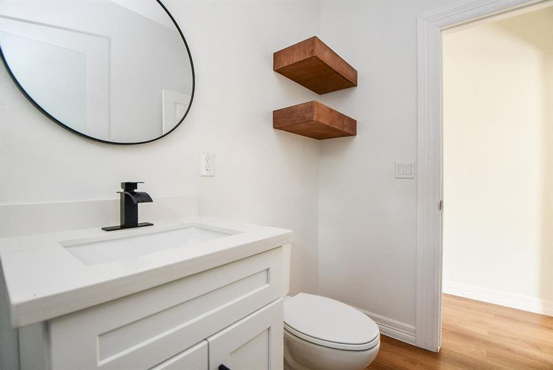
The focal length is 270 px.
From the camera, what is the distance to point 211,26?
1.30 m

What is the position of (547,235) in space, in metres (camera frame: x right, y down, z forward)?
(2.15, 0.40, 2.17)

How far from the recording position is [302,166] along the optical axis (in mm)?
1901

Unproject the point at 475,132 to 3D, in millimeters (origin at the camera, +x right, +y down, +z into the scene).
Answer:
(1788, -475, 2463)

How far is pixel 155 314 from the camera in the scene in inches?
20.6

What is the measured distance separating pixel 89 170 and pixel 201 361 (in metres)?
0.71

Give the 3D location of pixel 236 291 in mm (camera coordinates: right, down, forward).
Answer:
(-101, 267, 686)

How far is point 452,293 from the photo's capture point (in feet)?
8.39

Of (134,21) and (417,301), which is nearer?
(134,21)

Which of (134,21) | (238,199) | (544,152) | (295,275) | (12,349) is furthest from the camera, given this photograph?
(544,152)

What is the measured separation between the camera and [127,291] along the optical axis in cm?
46

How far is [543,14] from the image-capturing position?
2.18m

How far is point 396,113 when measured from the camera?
1752 mm

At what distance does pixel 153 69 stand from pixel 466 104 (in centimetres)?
267

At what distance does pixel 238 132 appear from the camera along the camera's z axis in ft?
4.72

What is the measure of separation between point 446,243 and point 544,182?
0.89 meters

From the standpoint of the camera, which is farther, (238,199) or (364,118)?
(364,118)

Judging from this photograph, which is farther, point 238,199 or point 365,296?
point 365,296

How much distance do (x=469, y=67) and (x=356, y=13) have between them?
52.6 inches

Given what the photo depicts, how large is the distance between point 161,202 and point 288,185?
881mm

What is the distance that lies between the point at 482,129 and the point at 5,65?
3.07 meters

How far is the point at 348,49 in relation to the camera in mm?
1968

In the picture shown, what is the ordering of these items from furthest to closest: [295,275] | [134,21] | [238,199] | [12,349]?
[295,275], [238,199], [134,21], [12,349]
